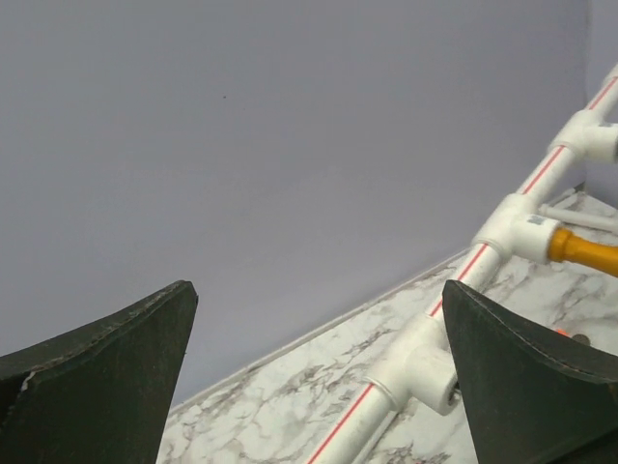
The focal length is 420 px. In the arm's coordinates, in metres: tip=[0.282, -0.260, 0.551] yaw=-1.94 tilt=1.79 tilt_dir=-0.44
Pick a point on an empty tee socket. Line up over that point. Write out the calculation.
Empty tee socket: pixel (432, 372)
Going straight down, the gripper lands: below the image
Error right in the image ≈ 0.028 m
Error up in the image ≈ 0.055 m
Image right, in the arm's axes = (cos(yaw), sin(yaw)) = (cos(-1.94), sin(-1.94)) = (-0.361, -0.933)
Image up, in the arm's axes = (-sin(yaw), cos(yaw)) = (0.933, -0.361)
Move = error right · image right + error up · image up = 0.028 · (-0.361, -0.933) + 0.055 · (0.933, -0.361) = (0.041, -0.046) m
New position = tip + move = (0.282, -0.260) + (0.041, -0.046) = (0.323, -0.306) m
Distance to move = √(0.041² + (-0.046)²) = 0.062 m
Lined up before moving (within 0.02 m)? 0.062 ≥ 0.02, so no
